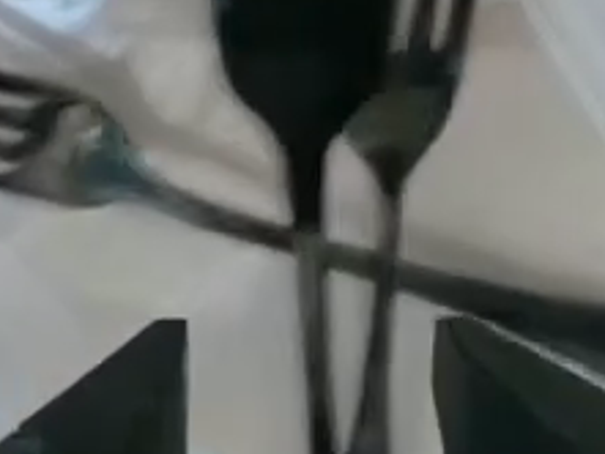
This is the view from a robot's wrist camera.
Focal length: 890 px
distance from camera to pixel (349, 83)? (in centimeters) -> 16.9 centimeters, roughly.
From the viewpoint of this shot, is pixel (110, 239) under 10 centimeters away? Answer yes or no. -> No
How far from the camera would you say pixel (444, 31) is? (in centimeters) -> About 16.5 centimeters from the camera.
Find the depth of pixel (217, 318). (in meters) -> Approximately 0.193 meters.
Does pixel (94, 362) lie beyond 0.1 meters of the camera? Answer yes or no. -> Yes
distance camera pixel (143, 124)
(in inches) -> The depth is 6.8 inches.
